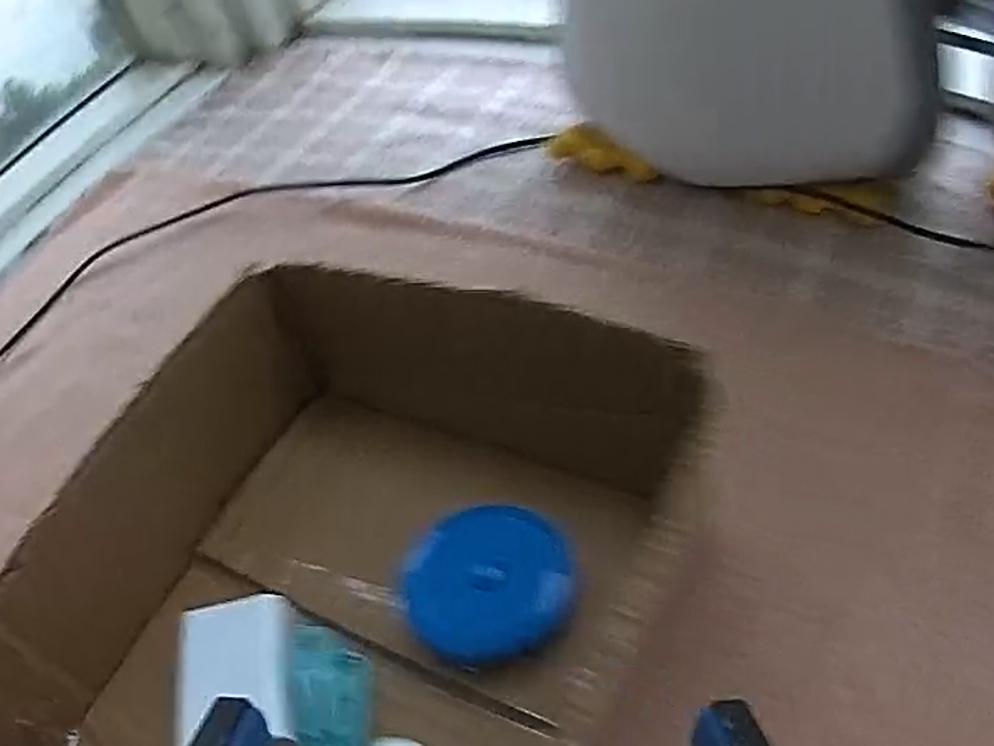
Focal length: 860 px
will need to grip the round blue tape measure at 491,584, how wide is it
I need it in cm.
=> A grasp on the round blue tape measure at 491,584 requires a jaw opening of about 4.9 cm.
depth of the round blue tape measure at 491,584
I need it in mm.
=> The round blue tape measure at 491,584 sits 241 mm from the camera.
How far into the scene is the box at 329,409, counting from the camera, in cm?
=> The estimated depth of the box at 329,409 from the camera is 31.7 cm.
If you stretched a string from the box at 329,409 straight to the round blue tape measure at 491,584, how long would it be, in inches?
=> The 3D distance between the box at 329,409 and the round blue tape measure at 491,584 comes to 4.4 in.
